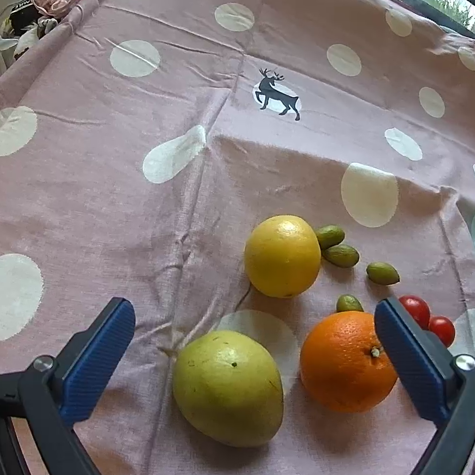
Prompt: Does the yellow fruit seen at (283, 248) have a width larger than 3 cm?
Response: Yes

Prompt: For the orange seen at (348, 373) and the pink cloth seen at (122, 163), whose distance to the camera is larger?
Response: The pink cloth

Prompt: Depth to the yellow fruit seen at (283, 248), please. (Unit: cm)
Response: 17.7 cm

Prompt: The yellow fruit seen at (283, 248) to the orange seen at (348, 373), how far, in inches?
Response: 3.2 in

